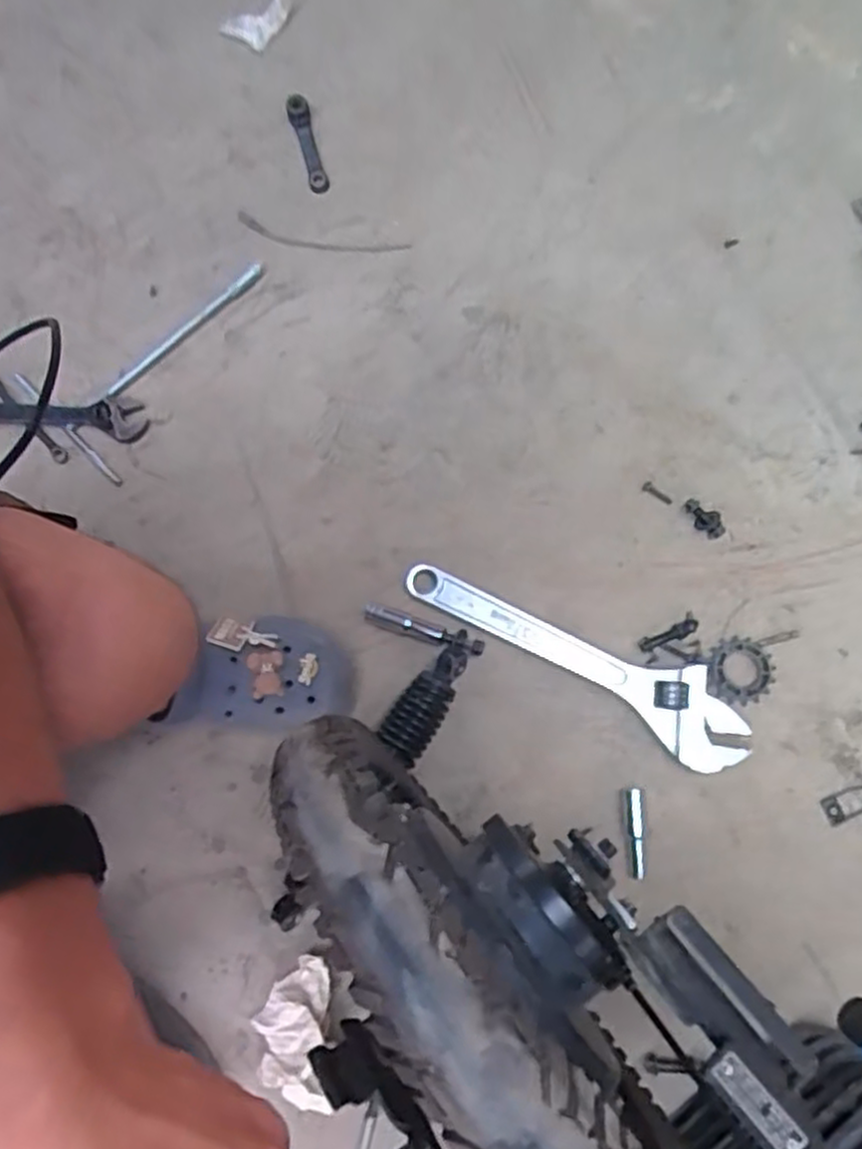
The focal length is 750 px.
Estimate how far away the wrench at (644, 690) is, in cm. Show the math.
Edge pixels: (421, 563), (741, 760)
True span across the view ≈ 36.5 cm
Span in the image = √((741 - 421)² + (760 - 563)²) = 376 px
Distance from the camera = focal length × true span / span in the image = 750 × 36.5 / 376 = 72.8 cm
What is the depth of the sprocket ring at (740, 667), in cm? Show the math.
Edge pixels: (742, 638), (742, 706)
True span across the view ≈ 6.6 cm
Span in the image = 706 - 638 = 68 px
Distance from the camera = focal length × true span / span in the image = 750 × 6.6 / 68 = 72.8 cm
